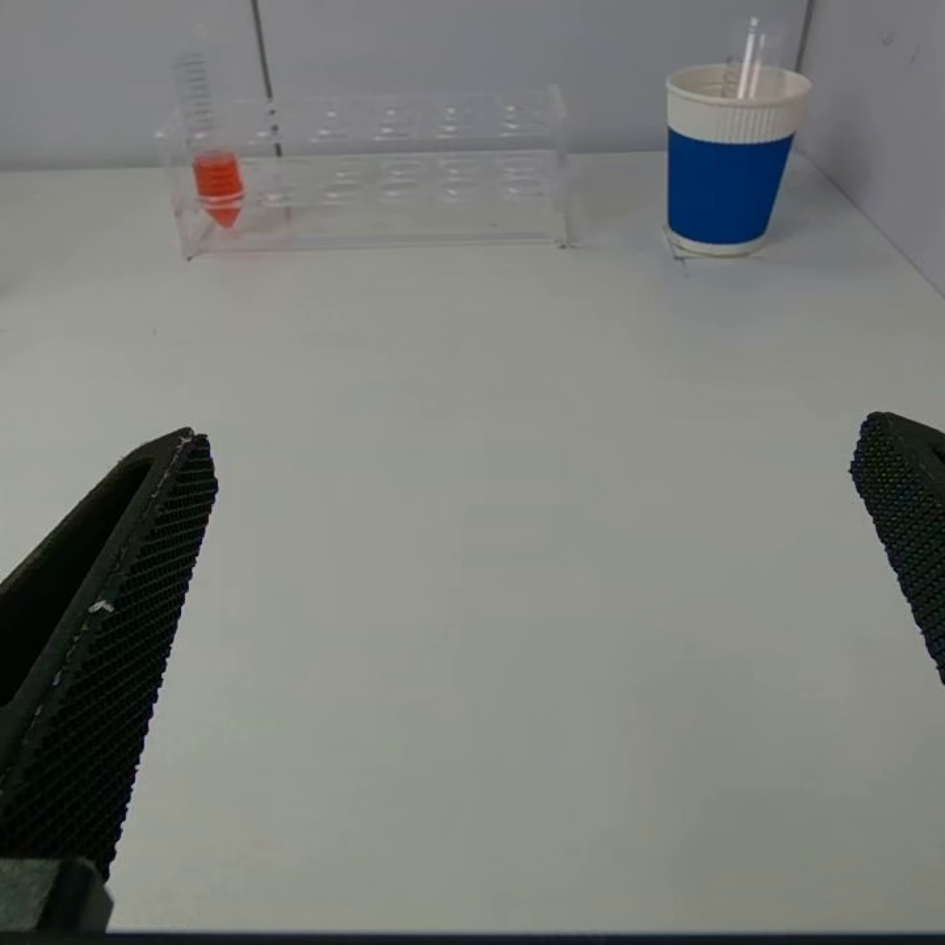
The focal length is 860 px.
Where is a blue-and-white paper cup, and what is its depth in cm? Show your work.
Position in the image: (727, 133)
Endpoints: (738, 99), (738, 253)
Apparent size = 253 - 99 = 154 px
Physical size: about 8.6 cm
Depth = focal length * physical size / apparent size = 860 * 8.6 / 154 = 48.0 cm
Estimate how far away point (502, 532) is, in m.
0.320
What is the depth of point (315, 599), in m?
0.295
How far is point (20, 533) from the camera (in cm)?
32.5
